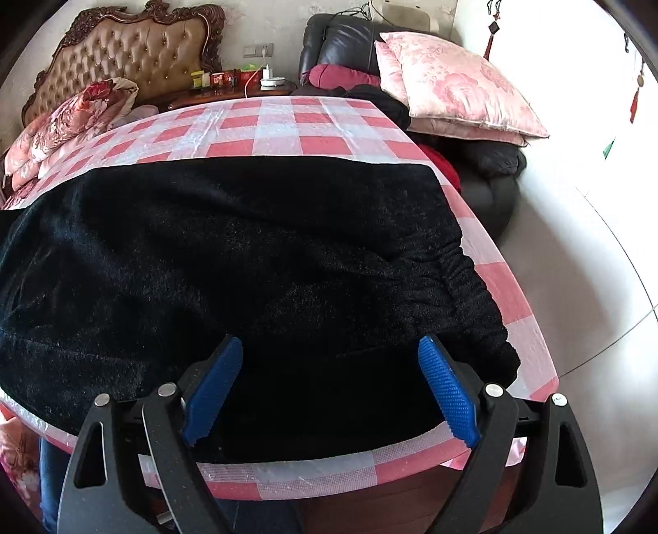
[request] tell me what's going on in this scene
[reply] a black piece of fabric with a gathered edge is spread out over a checked cloth, with a two-fingered gripper reaching in from the bottom. behind it there's a bed with a carved, tufted headboard, a small wooden table with some items on it, and a dark chair holding pink pillows. it looks like a bedroom.
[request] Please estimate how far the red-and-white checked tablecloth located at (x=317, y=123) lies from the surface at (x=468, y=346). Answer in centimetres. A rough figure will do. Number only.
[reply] 35
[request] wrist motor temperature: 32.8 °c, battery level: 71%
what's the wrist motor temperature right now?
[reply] the wrist motor is at 32.8 °c.
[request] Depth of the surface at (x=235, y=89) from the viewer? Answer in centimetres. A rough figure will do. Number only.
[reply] 91
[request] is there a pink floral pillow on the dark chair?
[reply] yes, a pink floral pillow is sitting on the chair.
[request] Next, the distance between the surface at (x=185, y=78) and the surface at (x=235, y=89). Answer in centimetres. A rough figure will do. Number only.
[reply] 45
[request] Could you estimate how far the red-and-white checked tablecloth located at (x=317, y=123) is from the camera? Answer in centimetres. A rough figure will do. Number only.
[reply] 33
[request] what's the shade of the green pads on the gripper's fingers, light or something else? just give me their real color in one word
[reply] blue
